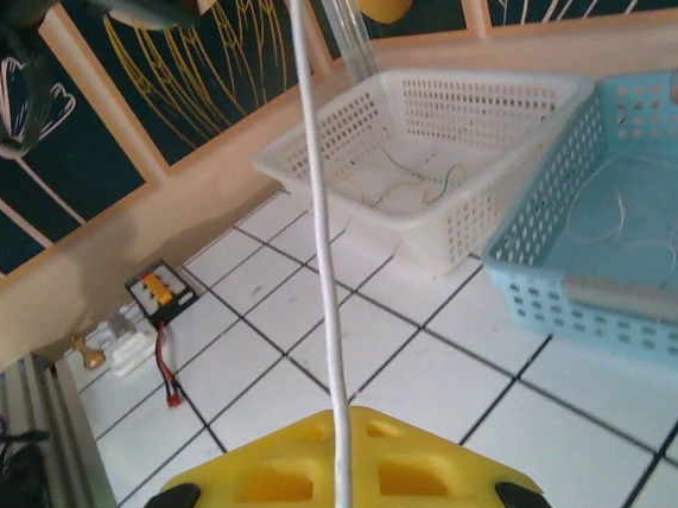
is the surface at column 289, row 115 behind the surface at column 538, row 423 depth-wise
Answer: Yes.
Find the depth of the surface at column 665, row 401. Answer in m. Round it.
Answer: 0.31 m.
Which is at less depth: the surface at column 225, row 417 or the surface at column 71, row 120?
Answer: The surface at column 225, row 417.
